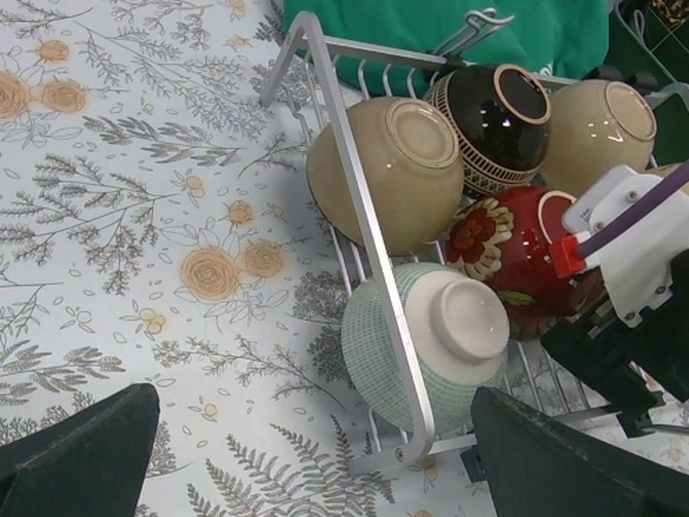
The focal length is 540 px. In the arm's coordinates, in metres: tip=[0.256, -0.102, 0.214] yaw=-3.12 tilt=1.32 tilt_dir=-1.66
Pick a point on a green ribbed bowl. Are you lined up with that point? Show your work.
Green ribbed bowl: pixel (367, 351)
Spot straight below the gripper: (182, 489)
Offset right in the picture ≈ 0.086 m
Offset up in the picture ≈ 0.074 m
Picture right, in the arm's axes = (cos(yaw), sin(yaw)) = (cos(-3.12), sin(-3.12)) = (-1.000, -0.022)
Picture up, in the arm's axes = (-sin(yaw), cos(yaw)) = (0.022, -1.000)
Move = offset right · picture right + offset up · picture up = 0.086 · (-1.000, -0.022) + 0.074 · (0.022, -1.000) = (-0.084, -0.076) m
Target = tip + move = (0.256, -0.102) + (-0.084, -0.076) = (0.172, -0.178) m
Length of the move = √((-0.084)² + (-0.076)²) = 0.113 m
Lined up (within 0.02 m)? 0.113 ≥ 0.02, so no
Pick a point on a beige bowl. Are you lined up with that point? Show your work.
Beige bowl: pixel (408, 148)
Spot straight below the gripper: (182, 489)
Offset right in the picture ≈ 0.094 m
Offset up in the picture ≈ 0.192 m
Picture right, in the arm's axes = (cos(yaw), sin(yaw)) = (cos(-3.12), sin(-3.12)) = (-1.000, -0.022)
Picture up, in the arm's axes = (-sin(yaw), cos(yaw)) = (0.022, -1.000)
Move = offset right · picture right + offset up · picture up = 0.094 · (-1.000, -0.022) + 0.192 · (0.022, -1.000) = (-0.090, -0.194) m
Target = tip + move = (0.256, -0.102) + (-0.090, -0.194) = (0.166, -0.296) m
Length of the move = √((-0.090)² + (-0.194)²) = 0.214 m
Lined up (within 0.02 m)? 0.214 ≥ 0.02, so no
